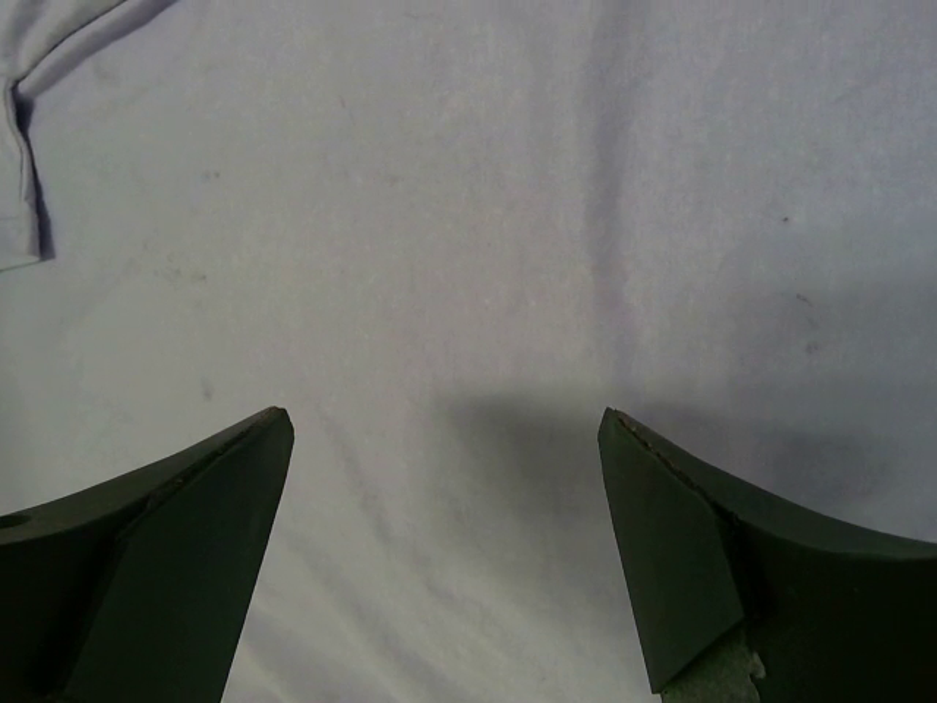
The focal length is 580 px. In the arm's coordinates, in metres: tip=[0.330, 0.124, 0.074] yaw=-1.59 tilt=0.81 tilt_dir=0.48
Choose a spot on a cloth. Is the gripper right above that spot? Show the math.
Cloth: at (447, 227)
Where the gripper would land: (529, 378)
Gap right in the image ≈ -0.032 m
Gap up in the image ≈ 0.051 m
Image right, in the arm's axes = (cos(yaw), sin(yaw)) = (cos(-1.59), sin(-1.59)) = (-0.019, -1.000)
Image up, in the arm's axes = (-sin(yaw), cos(yaw)) = (1.000, -0.019)
Move = gap right * image right + gap up * image up = -0.032 * (-0.019, -1.000) + 0.051 * (1.000, -0.019) = (0.052, 0.031) m
New position = tip + move = (0.330, 0.124) + (0.052, 0.031) = (0.382, 0.155) m
Distance to move = sqrt(0.052^2 + 0.031^2) = 0.061 m
Lined up (within 0.02 m)? 0.061 >= 0.02, so no
